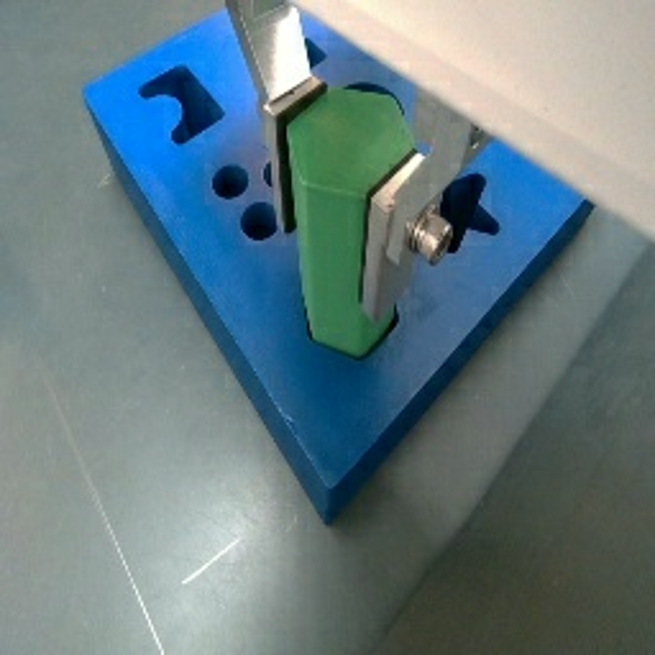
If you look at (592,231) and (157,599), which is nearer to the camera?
(157,599)

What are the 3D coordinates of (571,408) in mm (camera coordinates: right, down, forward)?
(129, 31, 203)

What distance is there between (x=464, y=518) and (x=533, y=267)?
10.6 centimetres

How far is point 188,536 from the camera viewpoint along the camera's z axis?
7.48 inches

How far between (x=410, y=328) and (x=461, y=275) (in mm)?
37

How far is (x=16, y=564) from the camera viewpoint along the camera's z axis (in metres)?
0.185

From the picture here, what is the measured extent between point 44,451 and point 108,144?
0.138m

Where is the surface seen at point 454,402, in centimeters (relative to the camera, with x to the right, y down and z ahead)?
(7.3, 3.1, 21.6)

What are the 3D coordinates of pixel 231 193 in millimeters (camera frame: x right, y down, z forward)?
(-50, -57, 227)

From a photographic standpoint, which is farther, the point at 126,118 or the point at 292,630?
the point at 126,118

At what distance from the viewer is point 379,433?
16.3 cm

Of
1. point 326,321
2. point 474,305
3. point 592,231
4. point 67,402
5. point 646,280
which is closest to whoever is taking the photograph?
point 326,321

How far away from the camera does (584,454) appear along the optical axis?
19.0 centimetres

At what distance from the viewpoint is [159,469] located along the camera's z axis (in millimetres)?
202

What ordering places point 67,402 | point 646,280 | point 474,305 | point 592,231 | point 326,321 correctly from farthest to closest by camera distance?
point 592,231
point 646,280
point 67,402
point 474,305
point 326,321

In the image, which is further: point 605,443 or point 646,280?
point 646,280

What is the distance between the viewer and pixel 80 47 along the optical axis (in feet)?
1.129

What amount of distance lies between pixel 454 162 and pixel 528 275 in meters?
0.133

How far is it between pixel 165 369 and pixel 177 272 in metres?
0.042

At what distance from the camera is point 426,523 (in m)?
0.192

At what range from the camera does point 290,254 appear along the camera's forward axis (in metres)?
0.196

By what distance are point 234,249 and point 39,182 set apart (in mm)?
185

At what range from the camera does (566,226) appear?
8.69 inches
